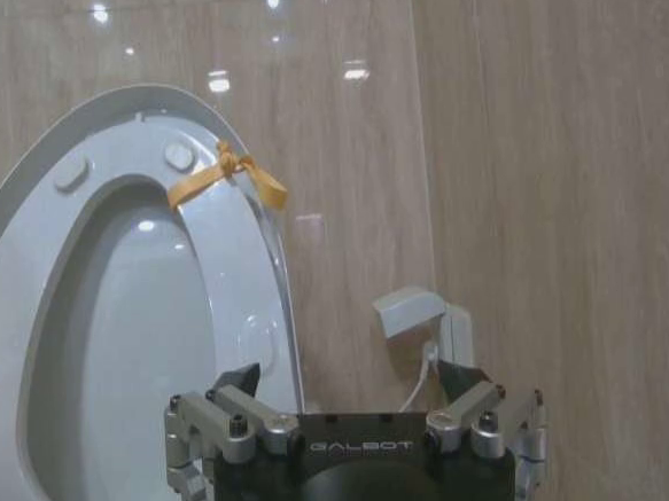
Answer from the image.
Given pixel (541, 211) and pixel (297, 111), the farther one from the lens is pixel (297, 111).
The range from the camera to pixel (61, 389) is 0.413m.
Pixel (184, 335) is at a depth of 0.451m.
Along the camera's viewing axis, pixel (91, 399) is 0.434m out.
